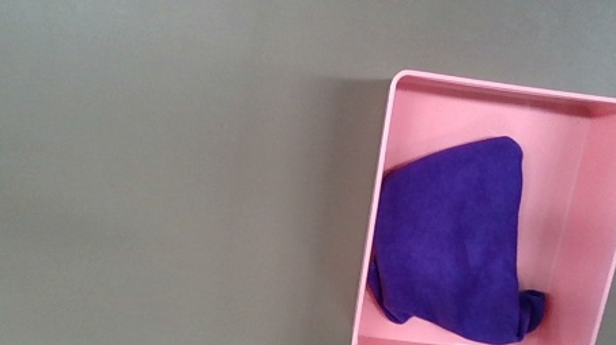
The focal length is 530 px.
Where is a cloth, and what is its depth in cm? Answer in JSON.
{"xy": [456, 243], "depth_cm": 57.1}
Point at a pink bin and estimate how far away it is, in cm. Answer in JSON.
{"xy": [603, 238], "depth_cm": 52.0}
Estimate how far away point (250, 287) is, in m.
0.61
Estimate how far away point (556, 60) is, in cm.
55.2
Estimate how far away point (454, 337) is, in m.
0.63
